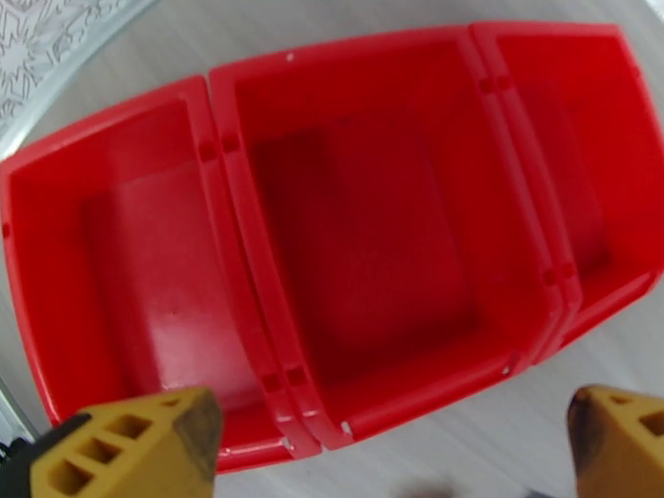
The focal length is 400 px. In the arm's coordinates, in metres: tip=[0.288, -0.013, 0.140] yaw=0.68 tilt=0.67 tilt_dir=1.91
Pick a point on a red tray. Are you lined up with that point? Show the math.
Red tray: at (359, 232)
Going straight down, the gripper lands at: (328, 345)
Error right in the image ≈ 0.017 m
Error up in the image ≈ 0.064 m
Image right, in the arm's axes = (cos(yaw), sin(yaw)) = (cos(0.68), sin(0.68)) = (0.778, 0.629)
Image up, in the arm's axes = (-sin(yaw), cos(yaw)) = (-0.629, 0.778)
Move = error right · image right + error up · image up = 0.017 · (0.778, 0.629) + 0.064 · (-0.629, 0.778) = (-0.027, 0.060) m
New position = tip + move = (0.288, -0.013) + (-0.027, 0.060) = (0.261, 0.047) m
Distance to move = √((-0.027)² + 0.060²) = 0.066 m
Lined up (within 0.02 m)? 0.066 ≥ 0.02, so no
